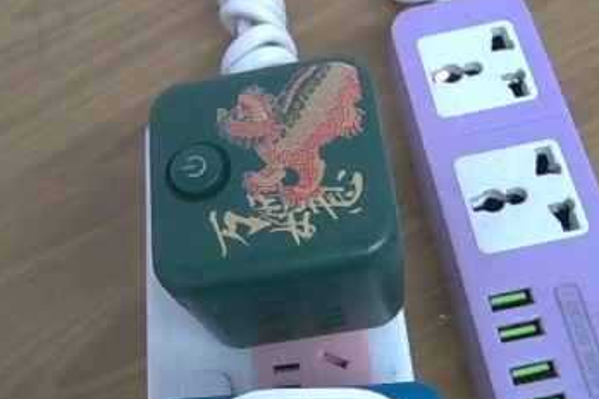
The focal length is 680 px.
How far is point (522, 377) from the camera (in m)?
0.187
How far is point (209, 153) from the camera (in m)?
0.154
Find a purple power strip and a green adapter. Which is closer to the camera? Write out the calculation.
Purple power strip: pixel (575, 382), depth ≈ 18.5 cm
Green adapter: pixel (276, 224), depth ≈ 14.8 cm
Compare the depths: 14.8 < 18.5
Closer: green adapter
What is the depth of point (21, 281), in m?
0.249
